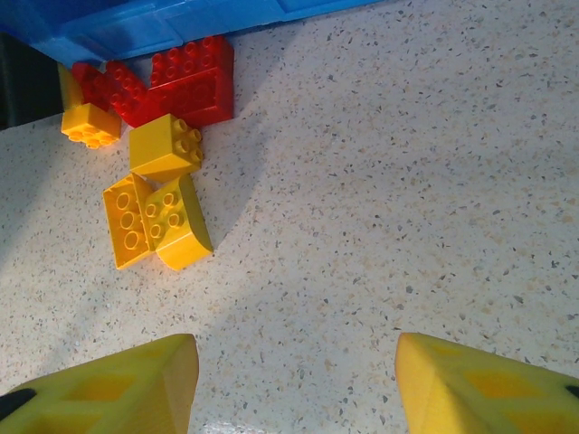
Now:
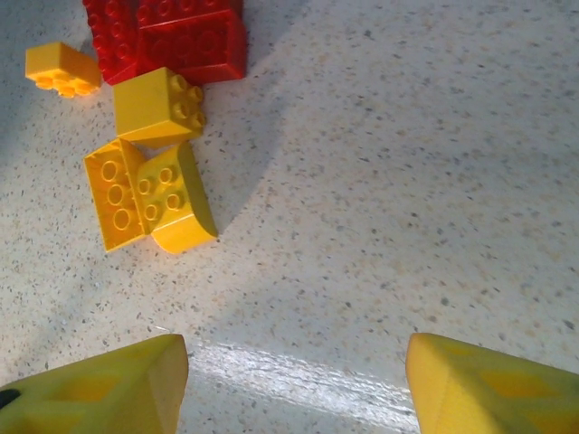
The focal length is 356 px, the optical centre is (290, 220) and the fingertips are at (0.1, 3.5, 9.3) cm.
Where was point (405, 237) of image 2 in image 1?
[371, 236]
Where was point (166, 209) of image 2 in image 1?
[169, 227]
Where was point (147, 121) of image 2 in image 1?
[154, 156]
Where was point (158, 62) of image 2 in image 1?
[164, 111]
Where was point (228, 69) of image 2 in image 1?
[217, 110]
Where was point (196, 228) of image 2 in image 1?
[195, 244]
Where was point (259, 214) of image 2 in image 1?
[247, 229]
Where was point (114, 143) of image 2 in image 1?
[128, 178]
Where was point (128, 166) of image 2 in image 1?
[138, 195]
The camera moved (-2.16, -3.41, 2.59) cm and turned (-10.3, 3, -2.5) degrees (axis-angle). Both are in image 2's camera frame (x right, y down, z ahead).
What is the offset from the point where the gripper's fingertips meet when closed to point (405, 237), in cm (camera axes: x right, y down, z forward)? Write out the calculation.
In image 1: (371, 236)
Lens distortion: small
Corrected for the turn = (371, 236) rotated by (10.3, -3, 2.5) degrees = (353, 175)
Shift in y = 175 - 237 = -62 px
Pixels from centre = 175 - 220 = -45 px
Depth = (focal length * move down - pixels from centre * move ahead) / shift = (356 * (-3.41) - (-45) * 2.59) / (-62) = (-1213.96 - (-116.55)) / (-62) = -1097.41 / (-62) = 17.7 cm
Right of the camera = (x - centre x) * depth / focal length = (405 - 290) * 17.7 / 356 = 5.7 cm
Down from the camera = (y - centre y) * depth / focal length = (237 - 220) * 17.7 / 356 = 0.8 cm
From the fingertips = (right, down, depth) - fingertips = (5.7, 0.8, 17.7) - (0.1, 3.5, 9.3) = (5.6, -2.7, 8.4) cm
Between the fingers? no
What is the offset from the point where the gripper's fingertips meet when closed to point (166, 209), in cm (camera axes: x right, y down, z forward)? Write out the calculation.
In image 1: (169, 227)
Lens distortion: small
Corrected for the turn = (169, 227) rotated by (10.3, -3, 2.5) degrees = (147, 156)
Shift in y = 156 - 209 = -53 px
Pixels from centre = 156 - 220 = -64 px
Depth = (focal length * move down - pixels from centre * move ahead) / shift = (356 * (-3.41) - (-64) * 2.59) / (-53) = (-1213.96 - (-165.76)) / (-53) = -1048.2 / (-53) = 19.8 cm
Right of the camera = (x - centre x) * depth / focal length = (166 - 290) * 19.8 / 356 = -6.9 cm
Down from the camera = (y - centre y) * depth / focal length = (209 - 220) * 19.8 / 356 = -0.6 cm
From the fingertips = (right, down, depth) - fingertips = (-6.9, -0.6, 19.8) - (0.1, 3.5, 9.3) = (-7.0, -4.1, 10.5) cm
Between the fingers? no
